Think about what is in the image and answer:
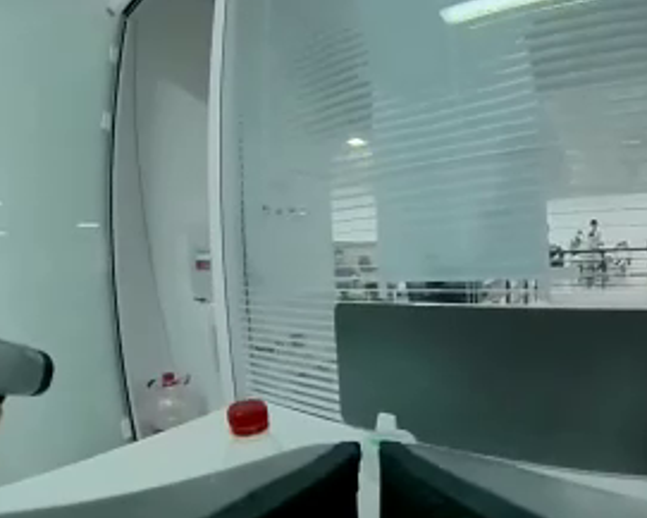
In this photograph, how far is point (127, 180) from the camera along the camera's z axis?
1.836 metres

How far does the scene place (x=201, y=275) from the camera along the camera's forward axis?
6.828ft

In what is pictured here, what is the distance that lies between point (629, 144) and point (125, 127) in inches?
84.48

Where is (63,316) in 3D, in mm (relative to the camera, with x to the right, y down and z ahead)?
(-1080, 230, 1337)

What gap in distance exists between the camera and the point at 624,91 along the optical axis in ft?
1.294

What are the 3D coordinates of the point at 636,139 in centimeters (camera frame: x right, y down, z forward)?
(44.4, -17.7, 39.2)

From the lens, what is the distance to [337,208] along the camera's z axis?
2.436 feet

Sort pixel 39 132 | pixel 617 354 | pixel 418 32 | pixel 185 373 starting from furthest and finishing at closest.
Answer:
1. pixel 185 373
2. pixel 39 132
3. pixel 418 32
4. pixel 617 354

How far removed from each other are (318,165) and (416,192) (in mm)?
238

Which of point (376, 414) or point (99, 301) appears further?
point (99, 301)

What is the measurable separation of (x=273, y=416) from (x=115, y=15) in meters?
1.978

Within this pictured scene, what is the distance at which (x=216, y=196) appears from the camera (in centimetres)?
92.8

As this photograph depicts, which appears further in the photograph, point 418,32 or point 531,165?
point 418,32

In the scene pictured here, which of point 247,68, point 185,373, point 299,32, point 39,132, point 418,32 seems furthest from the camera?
point 185,373

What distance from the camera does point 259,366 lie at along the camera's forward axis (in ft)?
2.950

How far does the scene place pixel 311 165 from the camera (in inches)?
30.65

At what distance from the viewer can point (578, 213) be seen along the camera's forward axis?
18.07 inches

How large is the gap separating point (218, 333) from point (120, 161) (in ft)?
3.795

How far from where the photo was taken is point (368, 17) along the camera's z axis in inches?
26.08

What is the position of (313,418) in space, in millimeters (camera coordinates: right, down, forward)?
(-25, 341, 730)

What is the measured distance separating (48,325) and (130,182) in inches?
34.63

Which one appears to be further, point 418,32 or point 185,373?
point 185,373

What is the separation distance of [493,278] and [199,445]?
61.3 cm
